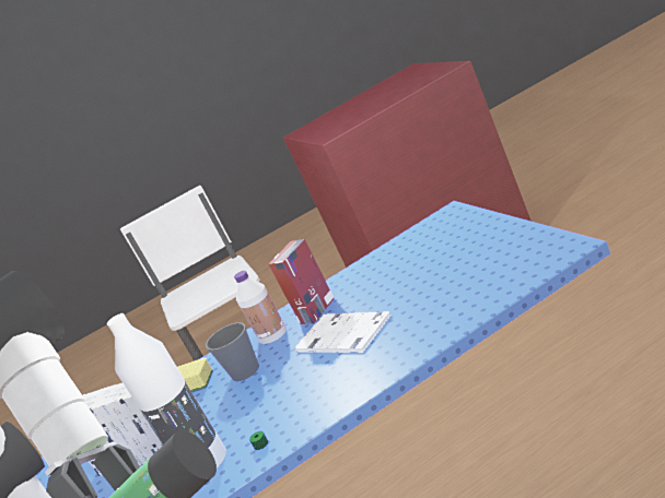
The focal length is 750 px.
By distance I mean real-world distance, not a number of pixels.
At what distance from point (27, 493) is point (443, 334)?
0.75 metres

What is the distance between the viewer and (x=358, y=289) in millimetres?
1663

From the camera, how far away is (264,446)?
1285mm

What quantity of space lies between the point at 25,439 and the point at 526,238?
100.9 cm

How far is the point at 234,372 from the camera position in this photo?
1.51 metres

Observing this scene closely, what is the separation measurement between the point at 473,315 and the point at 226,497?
53.5cm

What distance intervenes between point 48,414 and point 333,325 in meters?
0.80

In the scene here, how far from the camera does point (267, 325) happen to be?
1604mm

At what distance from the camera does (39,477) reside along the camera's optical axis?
59.94 inches

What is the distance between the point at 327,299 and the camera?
1.65 metres

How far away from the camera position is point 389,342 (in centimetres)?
141.5

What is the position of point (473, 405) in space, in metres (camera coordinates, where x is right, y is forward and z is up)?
(0.487, 2.654, -0.545)

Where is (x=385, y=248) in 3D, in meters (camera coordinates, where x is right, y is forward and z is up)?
(0.126, 1.796, 0.001)

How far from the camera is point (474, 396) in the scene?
8.837ft

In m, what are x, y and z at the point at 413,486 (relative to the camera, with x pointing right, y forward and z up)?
(0.258, 2.425, -0.756)

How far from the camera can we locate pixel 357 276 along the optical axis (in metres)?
1.73

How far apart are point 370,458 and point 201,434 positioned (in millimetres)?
1467
